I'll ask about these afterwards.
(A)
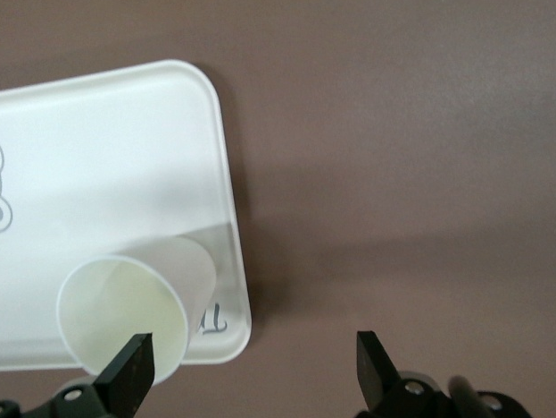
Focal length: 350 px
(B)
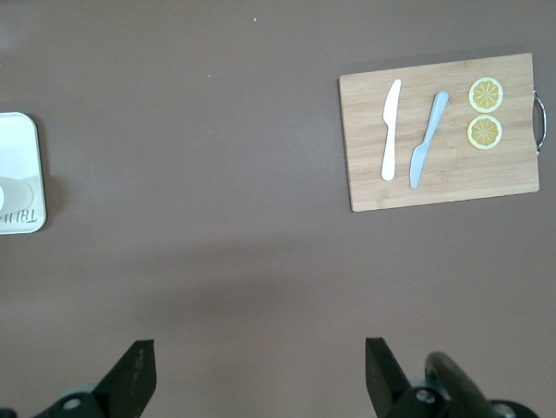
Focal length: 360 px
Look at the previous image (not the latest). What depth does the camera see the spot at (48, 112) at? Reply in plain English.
The camera's distance to the spot at (48, 112) comes out to 257 mm.
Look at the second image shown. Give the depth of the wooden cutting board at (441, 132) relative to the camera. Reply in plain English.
The estimated depth of the wooden cutting board at (441, 132) from the camera is 624 mm.
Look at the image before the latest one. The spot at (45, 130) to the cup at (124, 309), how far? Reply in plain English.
The Euclidean distance from the spot at (45, 130) to the cup at (124, 309) measures 149 mm.
